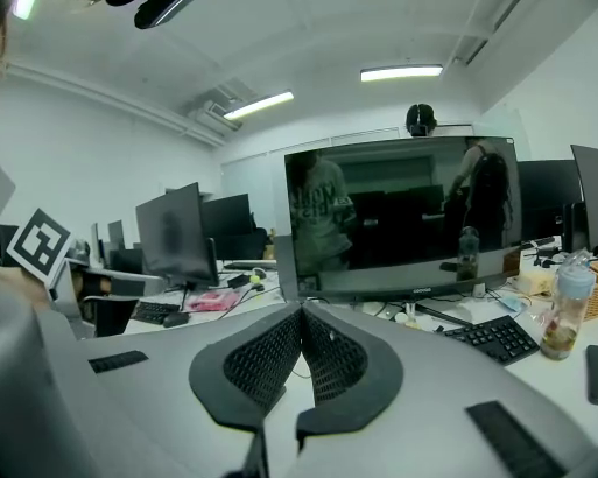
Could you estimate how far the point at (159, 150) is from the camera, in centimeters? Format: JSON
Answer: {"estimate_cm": 244.0}
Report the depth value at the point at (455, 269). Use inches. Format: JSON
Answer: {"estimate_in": 13.3}
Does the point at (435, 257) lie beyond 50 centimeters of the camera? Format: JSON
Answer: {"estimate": false}
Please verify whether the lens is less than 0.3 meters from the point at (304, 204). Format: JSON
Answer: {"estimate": false}
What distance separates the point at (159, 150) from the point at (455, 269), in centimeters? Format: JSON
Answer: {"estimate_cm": 394.5}
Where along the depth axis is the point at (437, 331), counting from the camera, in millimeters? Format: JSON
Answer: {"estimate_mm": 318}
